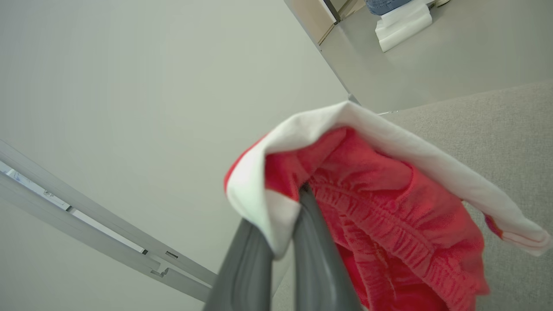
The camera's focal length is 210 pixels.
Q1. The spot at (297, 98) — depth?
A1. About 84.8cm.

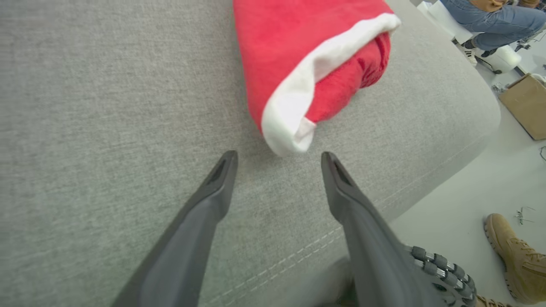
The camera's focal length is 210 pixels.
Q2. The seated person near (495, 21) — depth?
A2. About 129.3cm.

